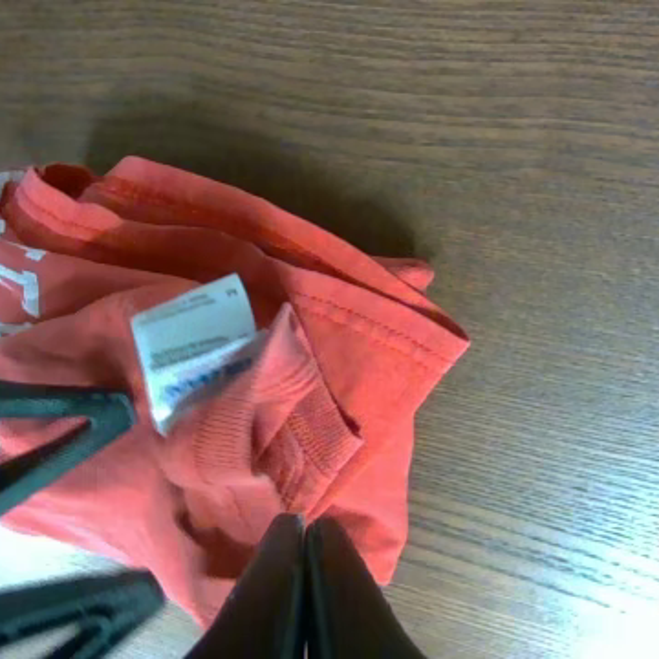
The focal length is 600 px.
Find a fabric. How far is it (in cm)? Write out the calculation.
Location: (86, 246)
Opposite edges: (119, 560), (241, 191)
Size in the image = sqrt((241 - 119)**2 + (560 - 191)**2) = 389 px
Actual size ~ 14.7 cm
Depth = focal length * actual size / size in the image = 600 * 14.7 / 389 = 22.7 cm
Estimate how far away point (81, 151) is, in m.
0.265
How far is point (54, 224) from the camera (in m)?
0.212
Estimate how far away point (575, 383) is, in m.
0.222
